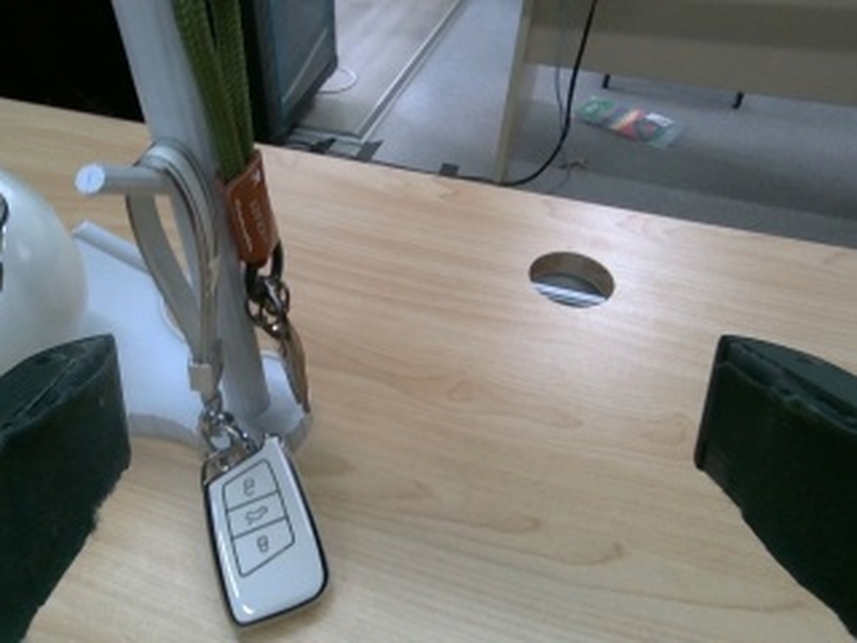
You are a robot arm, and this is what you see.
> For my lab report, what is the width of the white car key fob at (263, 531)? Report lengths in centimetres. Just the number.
3
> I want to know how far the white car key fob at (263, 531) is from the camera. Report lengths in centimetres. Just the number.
21
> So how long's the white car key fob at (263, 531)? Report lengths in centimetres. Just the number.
5
